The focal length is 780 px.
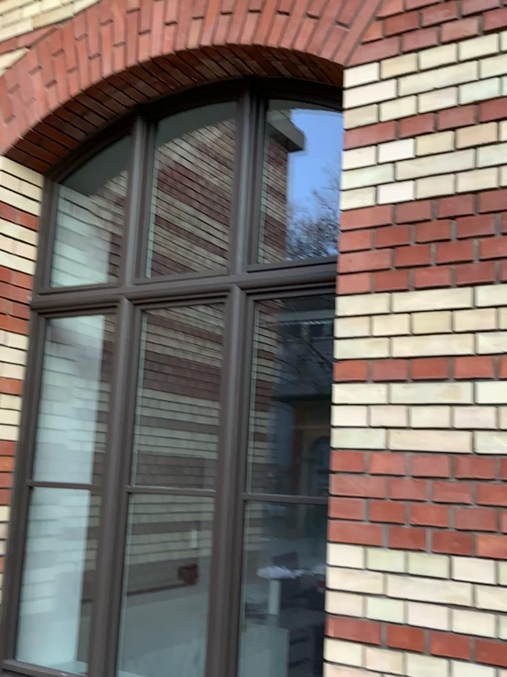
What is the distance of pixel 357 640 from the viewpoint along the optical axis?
7.45 ft

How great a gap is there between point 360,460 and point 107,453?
49.8 inches

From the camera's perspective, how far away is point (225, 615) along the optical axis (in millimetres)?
2827

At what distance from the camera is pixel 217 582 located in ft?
9.36

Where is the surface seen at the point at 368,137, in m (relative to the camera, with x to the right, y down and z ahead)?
(0.37, -0.65, 2.55)

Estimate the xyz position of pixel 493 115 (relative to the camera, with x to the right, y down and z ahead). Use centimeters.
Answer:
(71, -66, 233)

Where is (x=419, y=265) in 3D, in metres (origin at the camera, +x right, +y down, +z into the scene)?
(0.51, -0.22, 2.38)

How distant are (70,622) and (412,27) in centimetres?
306

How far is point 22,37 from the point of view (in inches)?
141

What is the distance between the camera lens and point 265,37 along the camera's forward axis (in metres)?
2.85

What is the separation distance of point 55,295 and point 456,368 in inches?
80.0

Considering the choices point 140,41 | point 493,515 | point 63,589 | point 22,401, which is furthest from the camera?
point 63,589

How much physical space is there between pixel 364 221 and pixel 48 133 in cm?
176

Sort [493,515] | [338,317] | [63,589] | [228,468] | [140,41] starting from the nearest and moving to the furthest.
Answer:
[493,515] < [338,317] < [228,468] < [140,41] < [63,589]

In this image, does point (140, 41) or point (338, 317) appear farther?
point (140, 41)

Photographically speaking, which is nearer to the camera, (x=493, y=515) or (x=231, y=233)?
(x=493, y=515)

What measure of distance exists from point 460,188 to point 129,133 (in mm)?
1825

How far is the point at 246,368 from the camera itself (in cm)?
297

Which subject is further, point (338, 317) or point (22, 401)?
point (22, 401)

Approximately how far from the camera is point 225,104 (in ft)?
11.2

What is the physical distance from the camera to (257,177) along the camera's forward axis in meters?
3.09

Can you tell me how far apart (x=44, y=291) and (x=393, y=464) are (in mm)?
2026

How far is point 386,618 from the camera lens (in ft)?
7.35
